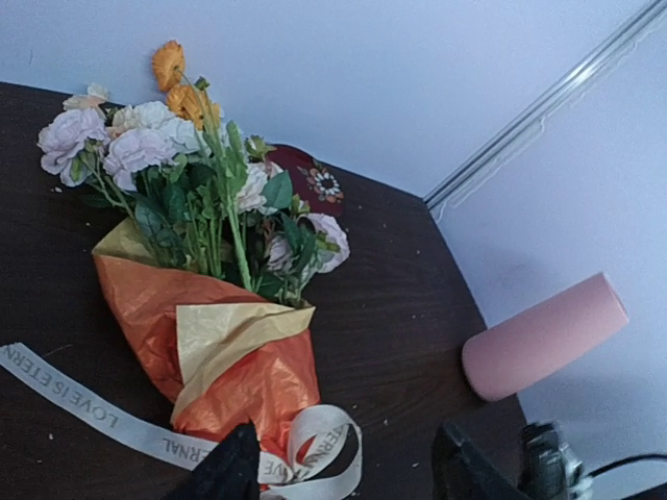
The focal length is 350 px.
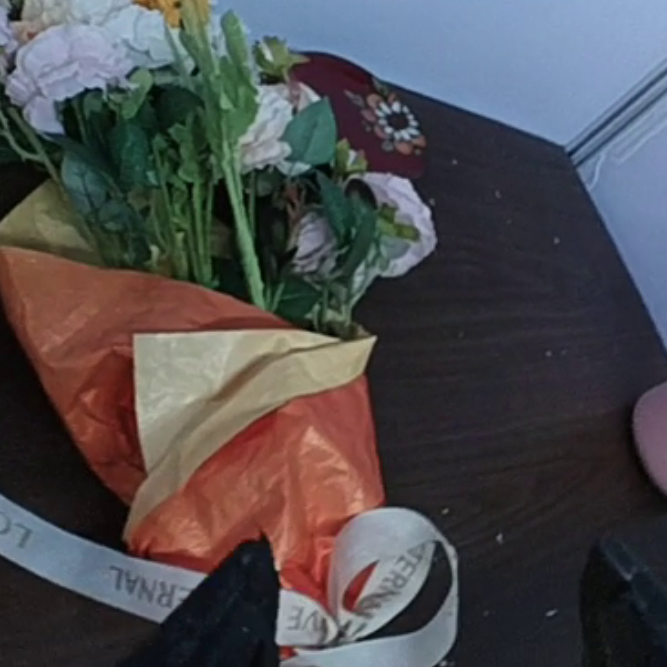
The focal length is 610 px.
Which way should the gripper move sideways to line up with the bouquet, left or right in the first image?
left
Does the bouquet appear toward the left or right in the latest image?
left
